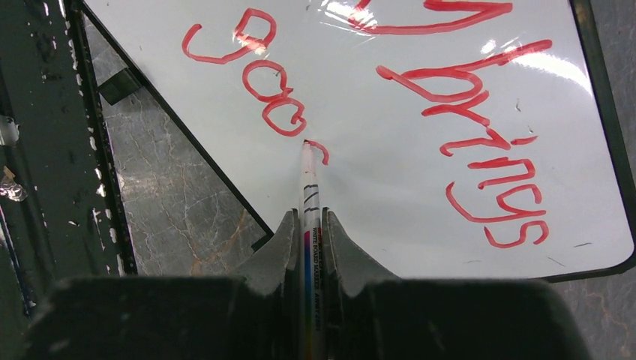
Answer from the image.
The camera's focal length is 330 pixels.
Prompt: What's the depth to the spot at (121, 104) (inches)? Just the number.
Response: 8.6

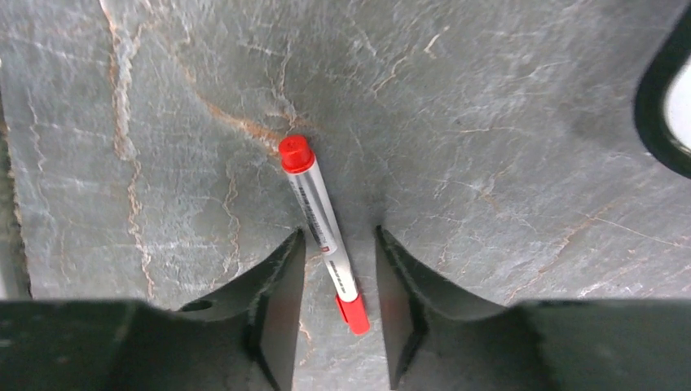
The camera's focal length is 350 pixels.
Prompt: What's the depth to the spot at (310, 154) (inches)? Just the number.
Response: 4.3

